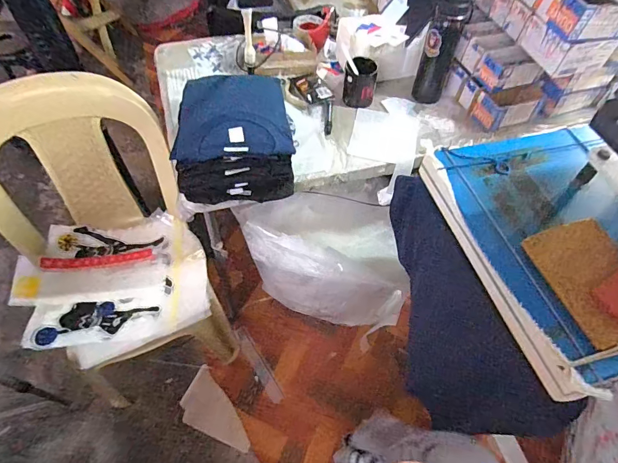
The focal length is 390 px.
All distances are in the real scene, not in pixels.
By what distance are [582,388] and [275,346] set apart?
45.49 inches

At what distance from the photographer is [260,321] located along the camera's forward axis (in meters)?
1.533

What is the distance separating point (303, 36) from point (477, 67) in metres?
0.522

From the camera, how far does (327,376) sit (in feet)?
4.628

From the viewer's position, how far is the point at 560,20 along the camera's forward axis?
819 mm

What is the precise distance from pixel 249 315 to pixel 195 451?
47.7cm

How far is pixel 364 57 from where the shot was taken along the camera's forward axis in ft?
3.349

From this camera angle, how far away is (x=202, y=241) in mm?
1165

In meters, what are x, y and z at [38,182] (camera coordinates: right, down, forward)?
(-1.269, -0.233, 1.957)

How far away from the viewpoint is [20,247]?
110.8 centimetres

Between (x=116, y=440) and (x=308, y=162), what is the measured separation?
45.04 inches

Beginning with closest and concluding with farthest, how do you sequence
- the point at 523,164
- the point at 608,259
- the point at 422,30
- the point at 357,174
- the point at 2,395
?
1. the point at 608,259
2. the point at 523,164
3. the point at 357,174
4. the point at 422,30
5. the point at 2,395

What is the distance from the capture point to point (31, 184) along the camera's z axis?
1928 millimetres

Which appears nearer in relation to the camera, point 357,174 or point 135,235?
point 357,174

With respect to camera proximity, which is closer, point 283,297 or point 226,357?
point 283,297

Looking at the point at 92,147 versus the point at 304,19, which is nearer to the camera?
the point at 92,147

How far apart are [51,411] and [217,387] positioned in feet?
1.904

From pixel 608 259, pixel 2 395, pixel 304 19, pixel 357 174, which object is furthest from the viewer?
pixel 2 395

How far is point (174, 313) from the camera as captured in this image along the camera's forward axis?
41.33 inches

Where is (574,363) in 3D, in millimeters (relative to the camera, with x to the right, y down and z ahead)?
(327, 162, 463)

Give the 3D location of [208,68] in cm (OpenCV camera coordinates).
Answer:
(-28.4, -46.3, 114.5)

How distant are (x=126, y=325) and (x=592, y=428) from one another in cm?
126.2

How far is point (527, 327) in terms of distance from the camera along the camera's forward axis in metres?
0.508
